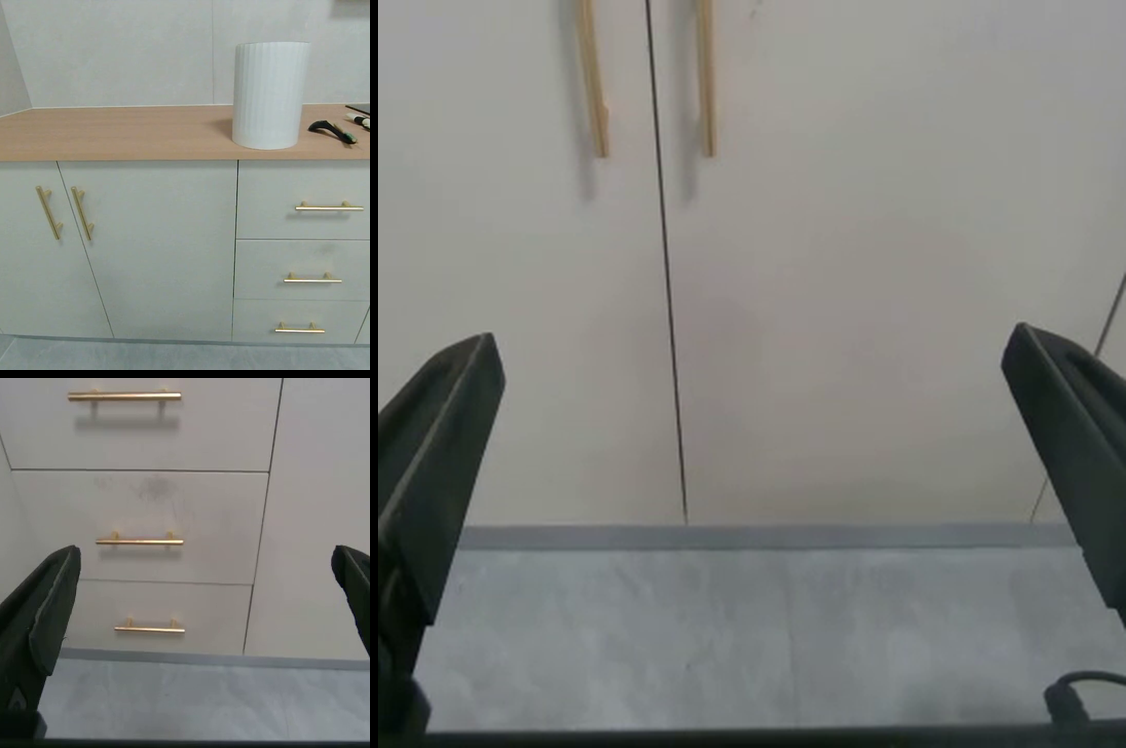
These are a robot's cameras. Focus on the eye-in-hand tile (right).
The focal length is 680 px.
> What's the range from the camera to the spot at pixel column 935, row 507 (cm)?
78.4 cm
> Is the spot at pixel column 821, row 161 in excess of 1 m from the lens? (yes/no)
No
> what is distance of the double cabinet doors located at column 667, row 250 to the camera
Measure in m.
0.574 m
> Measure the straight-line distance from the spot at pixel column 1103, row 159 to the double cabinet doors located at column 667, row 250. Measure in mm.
349 mm
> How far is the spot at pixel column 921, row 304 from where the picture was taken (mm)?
616 mm
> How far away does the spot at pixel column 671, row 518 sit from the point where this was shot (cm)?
78.0 cm
